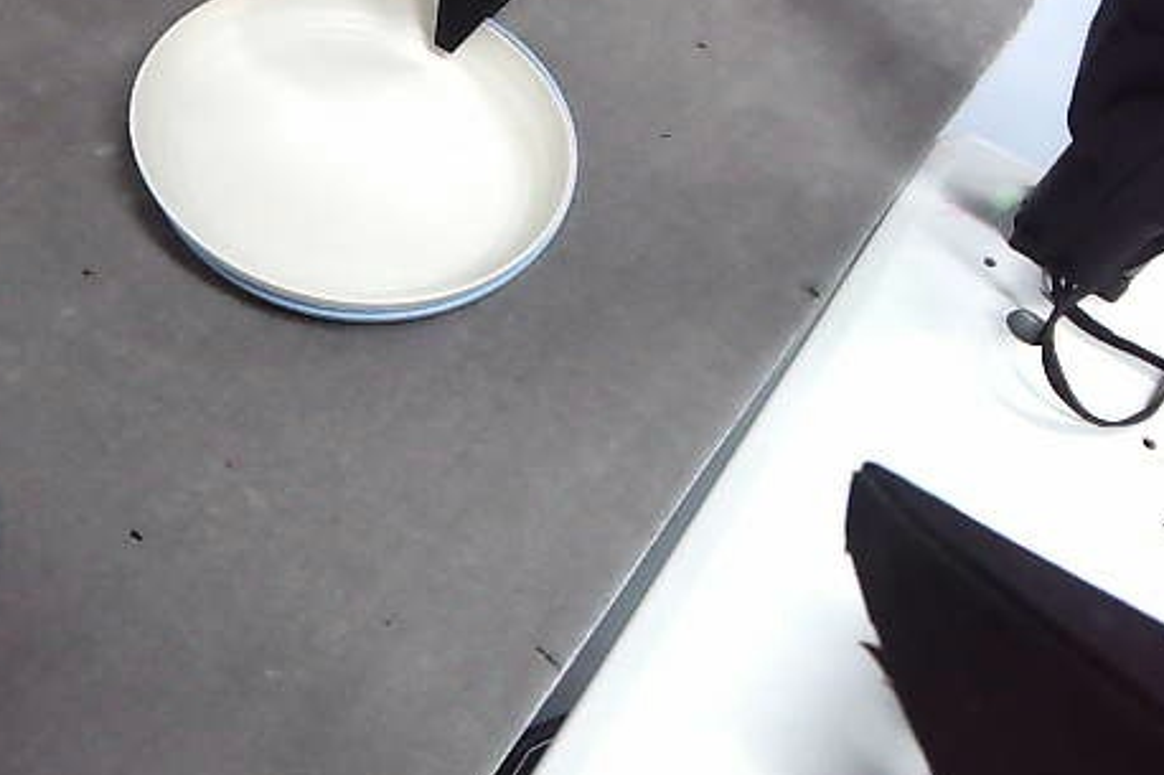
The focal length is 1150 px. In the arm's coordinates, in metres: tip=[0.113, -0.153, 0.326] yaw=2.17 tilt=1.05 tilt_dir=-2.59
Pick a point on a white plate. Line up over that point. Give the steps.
White plate: pixel (341, 138)
Spot straight below the gripper: below the picture
Error right in the picture ≈ -0.018 m
Error up in the picture ≈ 0.326 m
Picture right, in the arm's axes = (cos(yaw), sin(yaw)) = (cos(2.17), sin(2.17)) = (-0.564, 0.826)
Picture up, in the arm's axes = (-sin(yaw), cos(yaw)) = (-0.826, -0.564)
Move = error right · picture right + error up · picture up = -0.018 · (-0.564, 0.826) + 0.326 · (-0.826, -0.564) = (-0.259, -0.199) m
Target = tip + move = (0.113, -0.153) + (-0.259, -0.199) = (-0.146, -0.352) m
Distance to move = √((-0.259)² + (-0.199)²) = 0.327 m
Lined up to begin with (within 0.02 m)? 0.327 ≥ 0.02, so no
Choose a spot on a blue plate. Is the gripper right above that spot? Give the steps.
Blue plate: pixel (359, 308)
Spot straight below the gripper: below the picture
Error right in the picture ≈ -0.007 m
Error up in the picture ≈ 0.229 m
Picture right, in the arm's axes = (cos(yaw), sin(yaw)) = (cos(2.17), sin(2.17)) = (-0.564, 0.826)
Picture up, in the arm's axes = (-sin(yaw), cos(yaw)) = (-0.826, -0.564)
Move = error right · picture right + error up · picture up = -0.007 · (-0.564, 0.826) + 0.229 · (-0.826, -0.564) = (-0.185, -0.135) m
Target = tip + move = (0.113, -0.153) + (-0.185, -0.135) = (-0.072, -0.288) m
Distance to move = √((-0.185)² + (-0.135)²) = 0.229 m
Lined up (within 0.02 m)? 0.229 ≥ 0.02, so no
